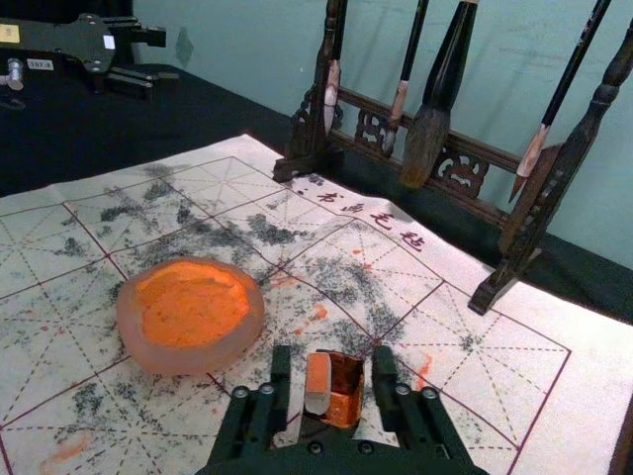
**Is the dark holder at (349, 387) less than 400 millimetres out from the lens? If it isn't there, say 'N/A'.**
Yes.

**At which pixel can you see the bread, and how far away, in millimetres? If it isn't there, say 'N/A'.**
N/A

